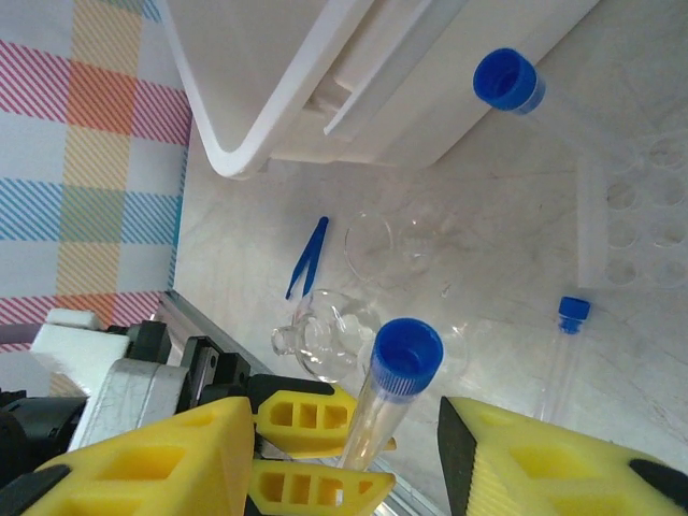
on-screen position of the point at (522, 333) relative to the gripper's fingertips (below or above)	above
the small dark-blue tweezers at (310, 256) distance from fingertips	0.350 meters
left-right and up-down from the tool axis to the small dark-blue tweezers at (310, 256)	left 0.033 meters and down 0.119 meters
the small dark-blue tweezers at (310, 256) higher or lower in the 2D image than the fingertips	higher
